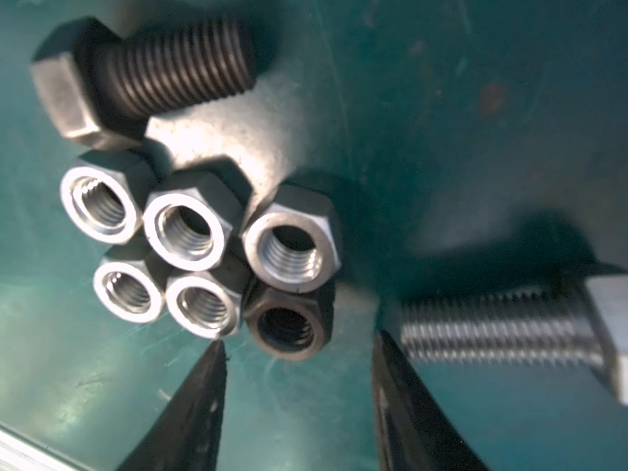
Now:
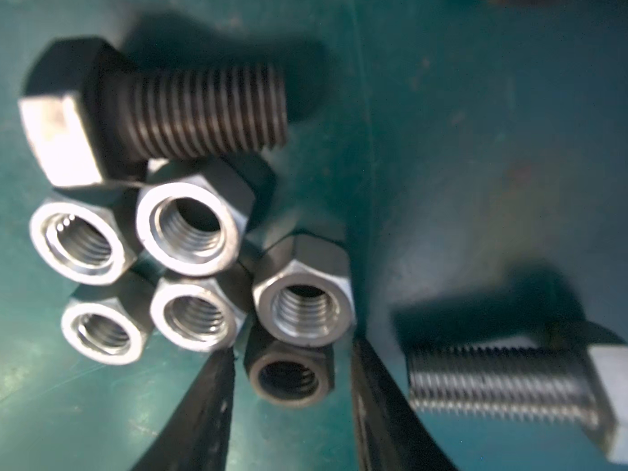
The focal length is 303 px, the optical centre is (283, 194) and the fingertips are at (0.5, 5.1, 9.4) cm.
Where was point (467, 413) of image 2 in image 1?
[462, 362]
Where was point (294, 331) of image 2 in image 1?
[284, 277]
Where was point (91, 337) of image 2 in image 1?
[117, 295]
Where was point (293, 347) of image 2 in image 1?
[285, 294]
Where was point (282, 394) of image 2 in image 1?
[282, 346]
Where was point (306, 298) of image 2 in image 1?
[295, 251]
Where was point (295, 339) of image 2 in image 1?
[285, 285]
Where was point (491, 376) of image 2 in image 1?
[486, 321]
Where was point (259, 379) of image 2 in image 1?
[258, 330]
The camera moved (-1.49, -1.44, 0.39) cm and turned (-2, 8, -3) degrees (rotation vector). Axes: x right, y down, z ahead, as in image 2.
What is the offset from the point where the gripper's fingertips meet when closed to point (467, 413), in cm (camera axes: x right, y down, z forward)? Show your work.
In image 1: (462, 362)
Lens distortion: small
Corrected for the turn = (462, 362) rotated by (2, -8, 3) degrees = (399, 345)
Disparity in x = 399 - 467 = -68 px
Pixels from centre = 399 - 283 = 116 px
Depth = (focal length · move right - pixels from centre · move ahead) / disparity = (303 · (-1.49) - 116 · 0.39) / (-68) = (-451.47 - 45.24) / (-68) = -496.71 / (-68) = 7.3 cm
Right of the camera ≈ 4.4 cm
Down from the camera ≈ 4.9 cm
From the fingertips = (right, down, depth) - fingertips = (4.4, 4.9, 7.3) - (0.5, 5.1, 9.4) = (3.9, -0.2, -2.1) cm
If I closed now, would that point be between the fingertips? maybe
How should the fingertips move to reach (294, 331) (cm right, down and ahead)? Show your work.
In image 1: (284, 277)
Lens distortion: small
Corrected for the turn = (284, 277) rotated by (2, -8, 3) degrees = (238, 265)
Disparity in y = 265 - 331 = -66 px
Pixels from centre = 265 - 194 = 71 px
Depth = (focal length · move down - pixels from centre · move ahead) / disparity = (303 · (-1.44) - 71 · 0.39) / (-66) = (-436.32 - 27.69) / (-66) = -464.01 / (-66) = 7.0 cm
Right of the camera ≈ 0.3 cm
Down from the camera ≈ 3.0 cm
From the fingertips = (right, down, depth) - fingertips = (0.3, 3.0, 7.0) - (0.5, 5.1, 9.4) = (-0.2, -2.1, -2.4) cm
If I closed now, would that point be between the fingertips? no
